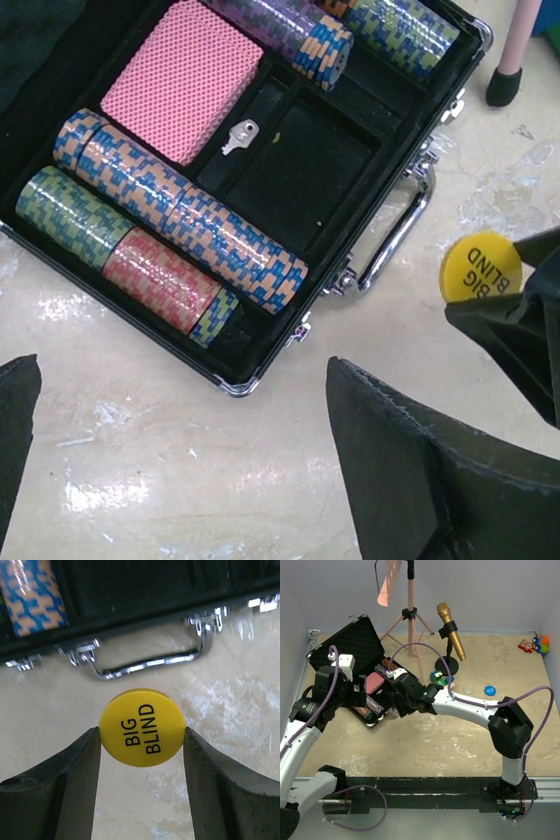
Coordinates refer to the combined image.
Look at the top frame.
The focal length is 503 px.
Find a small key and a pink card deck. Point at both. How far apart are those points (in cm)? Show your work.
Small key: at (240, 136), depth ≈ 34.9 cm
Pink card deck: at (182, 76), depth ≈ 33.1 cm
Gap across the image ≈ 5.2 cm
Depth gap = 34.9 - 33.1 = 1.8 cm
Total distance = √(gap across the image² + depth gap²) = √(5.2² + 1.8²) = 5.5 cm
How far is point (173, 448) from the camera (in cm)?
34.9
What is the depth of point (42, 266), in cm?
34.9
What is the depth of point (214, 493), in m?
0.349
